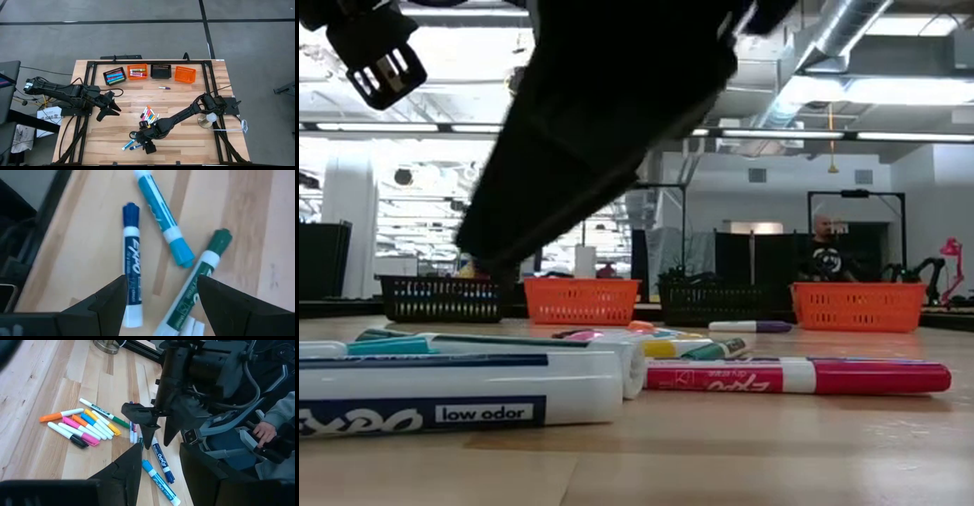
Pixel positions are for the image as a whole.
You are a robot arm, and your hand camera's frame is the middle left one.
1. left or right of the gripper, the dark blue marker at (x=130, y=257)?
Left.
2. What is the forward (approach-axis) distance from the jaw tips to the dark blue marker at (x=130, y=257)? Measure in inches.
It's 1.4 in.
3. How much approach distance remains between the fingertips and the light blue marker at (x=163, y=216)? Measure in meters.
About 0.056 m, forward only.
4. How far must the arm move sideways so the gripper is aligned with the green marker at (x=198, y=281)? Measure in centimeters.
About 2.4 cm right.
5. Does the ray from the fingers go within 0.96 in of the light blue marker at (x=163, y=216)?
Nope
